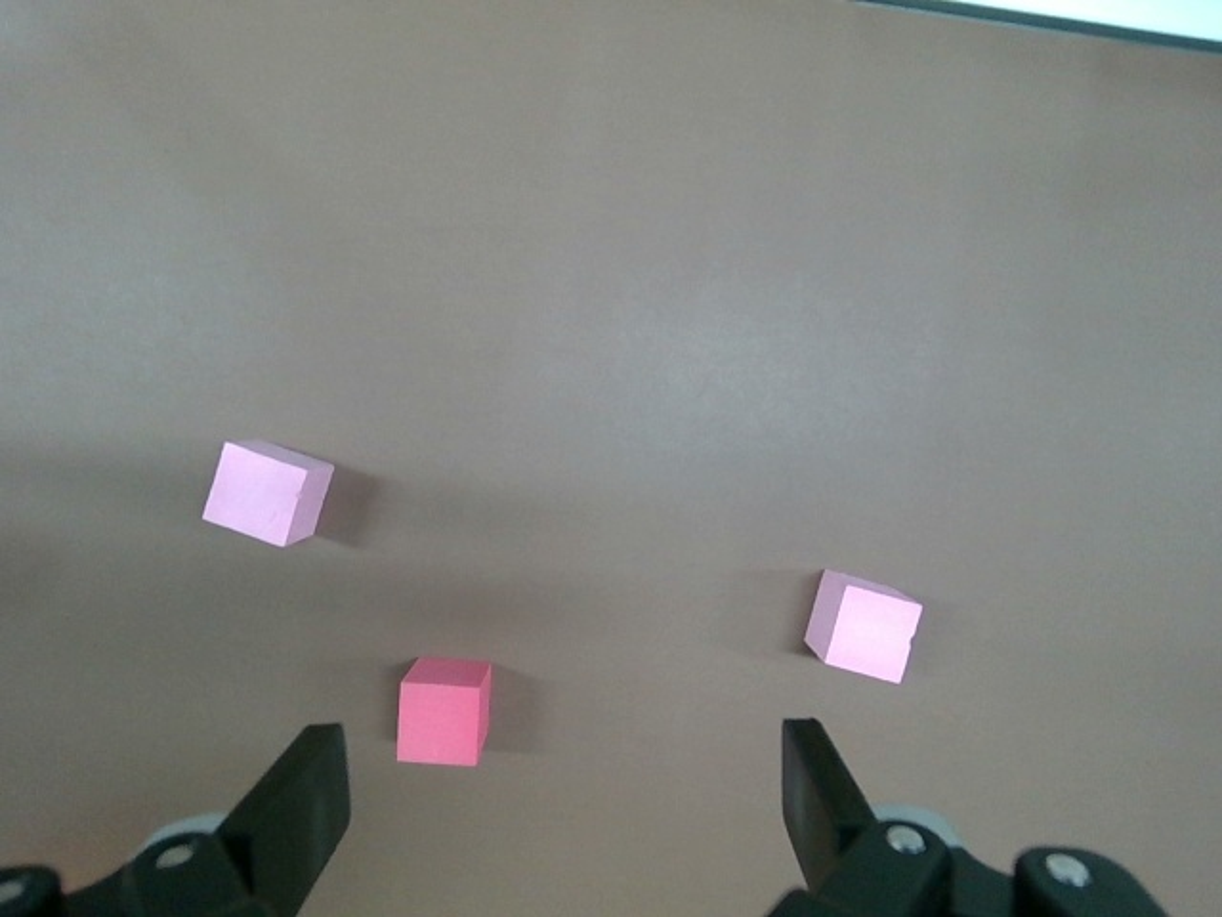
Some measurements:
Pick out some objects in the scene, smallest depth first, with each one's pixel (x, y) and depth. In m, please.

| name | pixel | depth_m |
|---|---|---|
| pink cube | [266, 491] | 0.529 |
| pink cube | [443, 703] | 0.543 |
| pink cube | [856, 625] | 0.545 |

